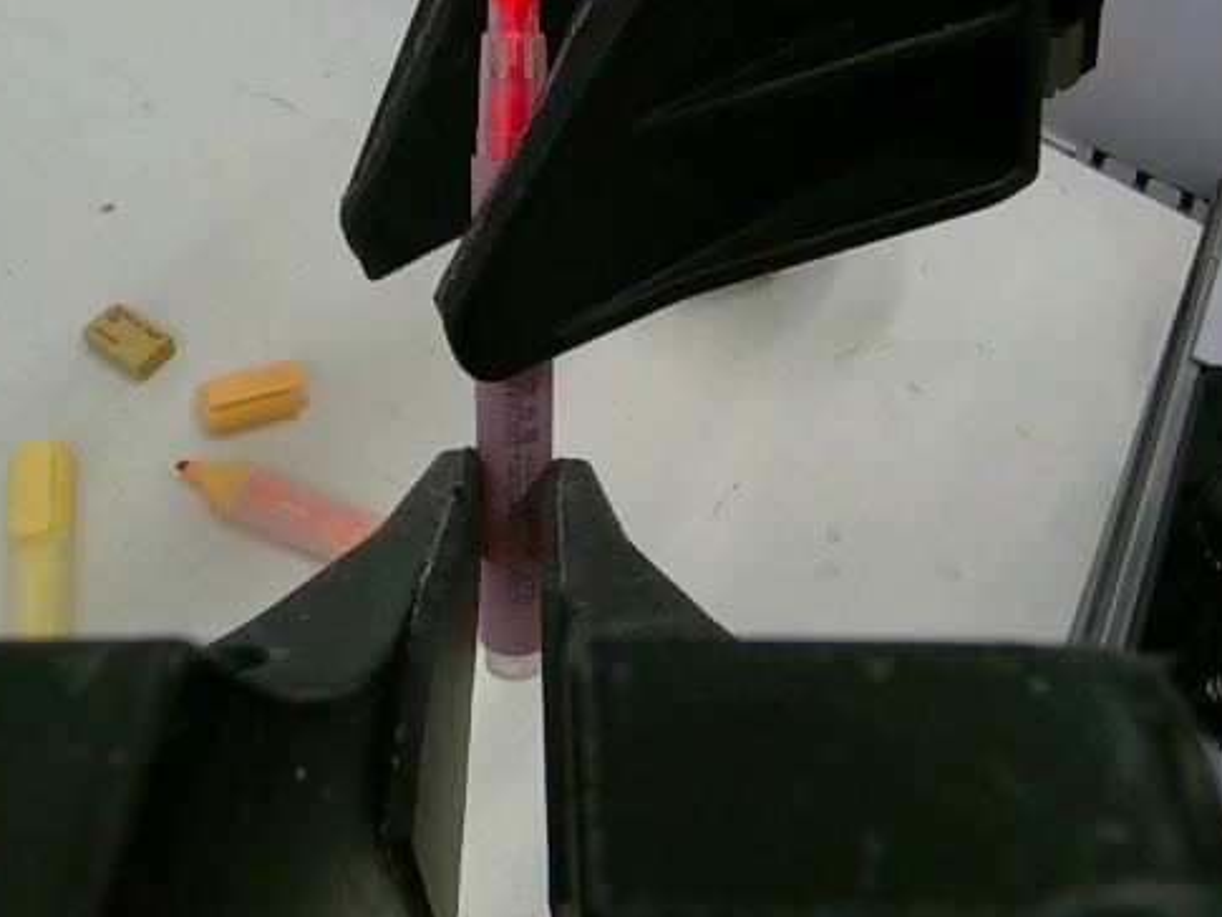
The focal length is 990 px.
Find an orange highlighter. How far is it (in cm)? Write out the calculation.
Location: (273, 505)
Opposite edges: (260, 535), (284, 477)
Size in the image = √((284 - 260)² + (535 - 477)²) = 63 px
True size ≈ 2.5 cm
Depth = focal length · true size / size in the image = 990 · 2.5 / 63 = 39.3 cm
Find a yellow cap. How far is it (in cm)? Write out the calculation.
Location: (255, 396)
Opposite edges: (198, 410), (300, 385)
Size in the image = √((300 - 198)² + (410 - 385)²) = 105 px
True size ≈ 4.3 cm
Depth = focal length · true size / size in the image = 990 · 4.3 / 105 = 40.5 cm
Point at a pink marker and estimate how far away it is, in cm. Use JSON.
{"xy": [512, 409], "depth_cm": 13.6}
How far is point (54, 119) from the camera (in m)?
0.51
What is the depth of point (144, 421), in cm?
42.1
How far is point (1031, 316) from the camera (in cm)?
52.7
